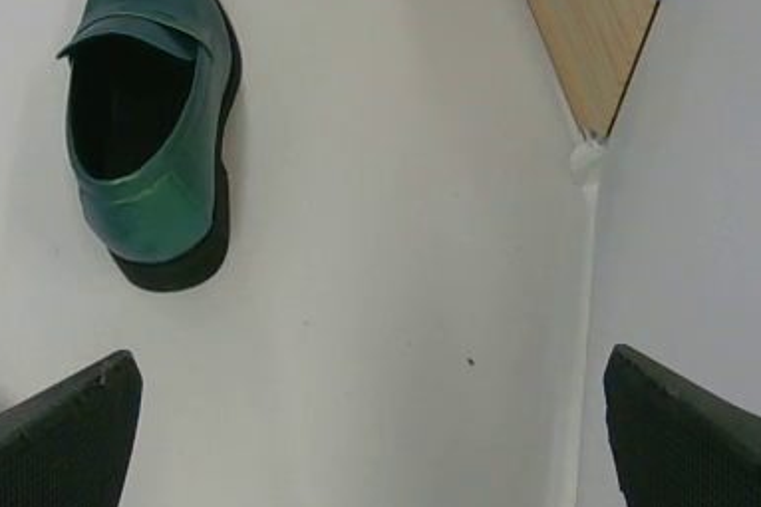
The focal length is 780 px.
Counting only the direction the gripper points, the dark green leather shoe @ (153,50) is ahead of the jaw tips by 13.1 inches.
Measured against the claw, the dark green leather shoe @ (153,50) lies left.
